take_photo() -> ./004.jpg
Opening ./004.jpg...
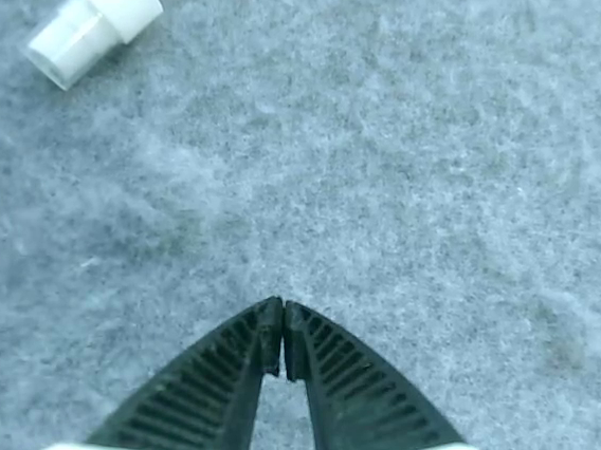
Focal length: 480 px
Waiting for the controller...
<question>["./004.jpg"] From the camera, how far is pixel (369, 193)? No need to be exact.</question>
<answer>Looks like 155 mm.</answer>
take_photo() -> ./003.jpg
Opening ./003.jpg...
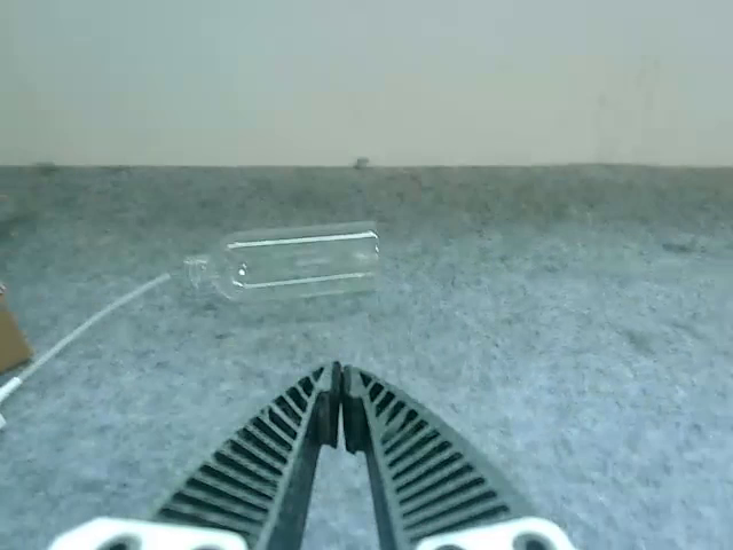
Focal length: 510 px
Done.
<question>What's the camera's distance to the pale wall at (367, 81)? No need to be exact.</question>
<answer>Somewhere near 404 mm.</answer>
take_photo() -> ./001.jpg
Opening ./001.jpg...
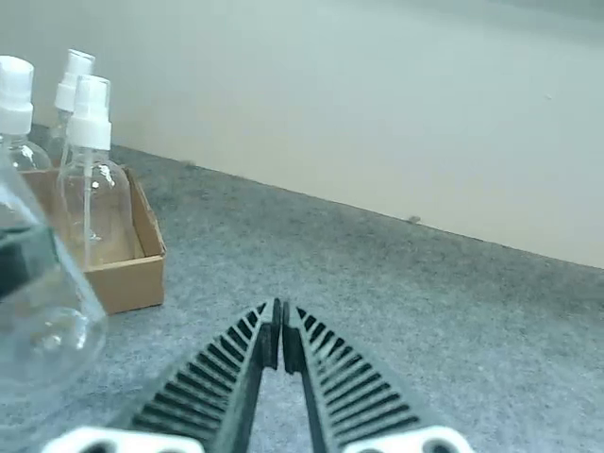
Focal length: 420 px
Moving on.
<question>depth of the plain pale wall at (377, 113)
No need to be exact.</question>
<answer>Close to 427 mm.</answer>
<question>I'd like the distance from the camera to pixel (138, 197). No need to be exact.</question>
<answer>It's about 357 mm away.</answer>
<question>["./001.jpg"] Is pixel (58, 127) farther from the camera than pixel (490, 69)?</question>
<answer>No</answer>
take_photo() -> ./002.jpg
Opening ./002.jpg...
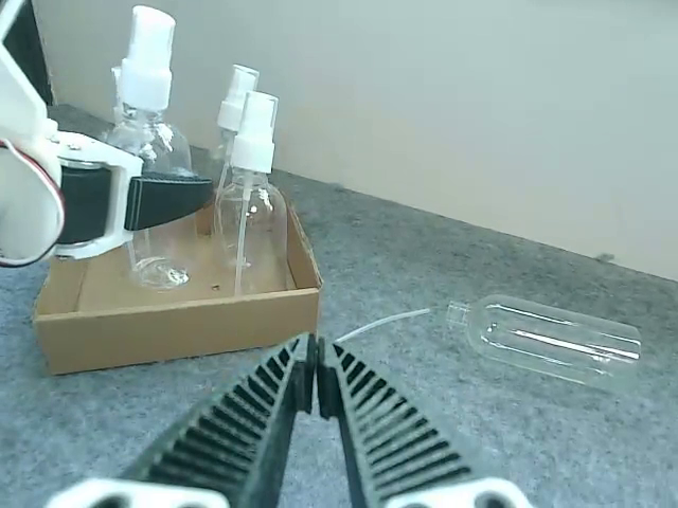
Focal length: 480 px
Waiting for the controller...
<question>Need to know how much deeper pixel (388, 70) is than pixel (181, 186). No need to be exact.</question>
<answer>Something like 213 mm.</answer>
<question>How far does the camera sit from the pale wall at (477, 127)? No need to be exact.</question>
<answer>That's 425 mm.</answer>
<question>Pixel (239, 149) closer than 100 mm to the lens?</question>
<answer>No</answer>
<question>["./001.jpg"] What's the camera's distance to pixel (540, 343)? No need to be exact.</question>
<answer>The depth is 327 mm.</answer>
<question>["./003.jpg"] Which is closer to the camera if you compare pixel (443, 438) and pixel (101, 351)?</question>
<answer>I'd say pixel (443, 438).</answer>
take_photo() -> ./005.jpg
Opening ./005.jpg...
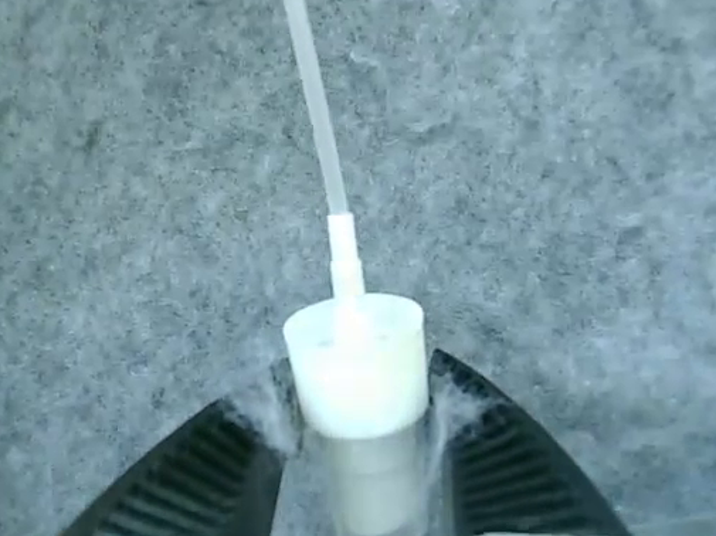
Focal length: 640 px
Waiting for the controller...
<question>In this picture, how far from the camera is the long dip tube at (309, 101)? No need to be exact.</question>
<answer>About 161 mm from the camera.</answer>
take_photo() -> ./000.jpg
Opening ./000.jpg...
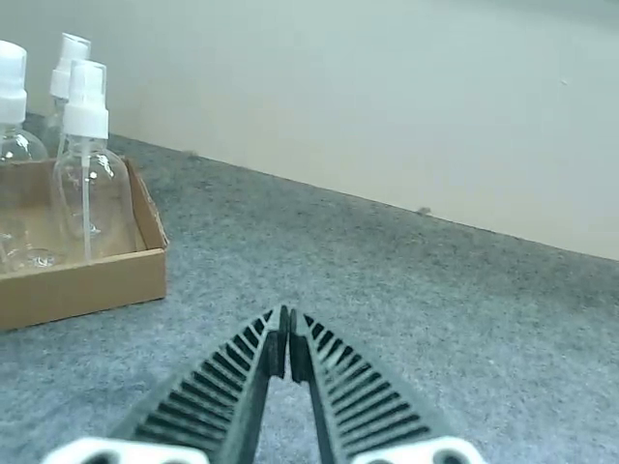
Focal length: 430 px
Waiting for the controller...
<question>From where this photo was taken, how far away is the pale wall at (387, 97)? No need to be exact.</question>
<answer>Looks like 419 mm.</answer>
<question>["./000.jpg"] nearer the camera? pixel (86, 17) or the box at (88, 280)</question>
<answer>I'd say the box at (88, 280).</answer>
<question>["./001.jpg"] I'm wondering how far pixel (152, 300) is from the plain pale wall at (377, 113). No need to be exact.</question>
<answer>Approximately 275 mm.</answer>
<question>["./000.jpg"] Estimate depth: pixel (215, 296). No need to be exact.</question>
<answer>It's roughly 311 mm from the lens.</answer>
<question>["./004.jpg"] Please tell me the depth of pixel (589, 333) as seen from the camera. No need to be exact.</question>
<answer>149 mm, roughly.</answer>
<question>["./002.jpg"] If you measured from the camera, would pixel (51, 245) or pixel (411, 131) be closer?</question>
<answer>Pixel (51, 245), it seems.</answer>
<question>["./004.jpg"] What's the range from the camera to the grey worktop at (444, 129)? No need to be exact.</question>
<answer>Around 159 mm.</answer>
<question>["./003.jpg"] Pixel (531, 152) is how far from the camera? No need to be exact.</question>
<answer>Around 439 mm.</answer>
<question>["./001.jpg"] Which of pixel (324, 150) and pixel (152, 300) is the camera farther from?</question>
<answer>Looks like pixel (324, 150).</answer>
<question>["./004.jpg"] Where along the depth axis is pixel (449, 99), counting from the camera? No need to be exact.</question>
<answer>That's 161 mm.</answer>
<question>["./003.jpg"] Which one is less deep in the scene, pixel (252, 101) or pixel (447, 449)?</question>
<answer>Pretty sure it's pixel (447, 449).</answer>
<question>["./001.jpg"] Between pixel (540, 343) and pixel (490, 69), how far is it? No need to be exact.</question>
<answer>About 239 mm apart.</answer>
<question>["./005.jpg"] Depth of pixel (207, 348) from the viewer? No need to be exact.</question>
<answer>Maybe 169 mm.</answer>
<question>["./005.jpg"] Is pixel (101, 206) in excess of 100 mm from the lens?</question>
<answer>Yes</answer>
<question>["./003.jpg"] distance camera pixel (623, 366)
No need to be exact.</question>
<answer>I'd say 266 mm.</answer>
